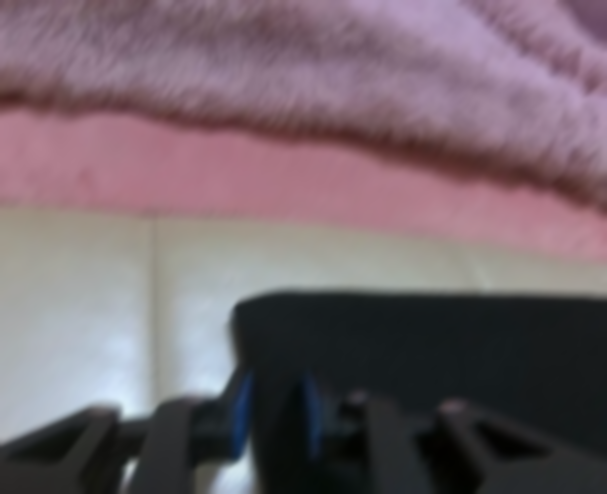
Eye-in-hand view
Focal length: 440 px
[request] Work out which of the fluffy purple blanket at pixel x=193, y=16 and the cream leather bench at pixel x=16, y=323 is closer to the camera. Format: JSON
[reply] {"result": "cream leather bench"}
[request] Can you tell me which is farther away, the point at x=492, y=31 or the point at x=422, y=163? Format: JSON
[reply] {"result": "point at x=492, y=31"}
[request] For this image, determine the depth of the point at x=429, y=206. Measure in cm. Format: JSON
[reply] {"result_cm": 31.0}
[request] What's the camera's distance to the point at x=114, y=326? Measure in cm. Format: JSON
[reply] {"result_cm": 17.5}
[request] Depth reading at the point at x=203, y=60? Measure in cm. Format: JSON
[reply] {"result_cm": 25.0}
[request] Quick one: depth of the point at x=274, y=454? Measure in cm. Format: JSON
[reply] {"result_cm": 14.1}
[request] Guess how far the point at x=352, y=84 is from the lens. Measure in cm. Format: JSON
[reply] {"result_cm": 28.2}
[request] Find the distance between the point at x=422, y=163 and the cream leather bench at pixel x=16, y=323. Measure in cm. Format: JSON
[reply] {"result_cm": 28.7}
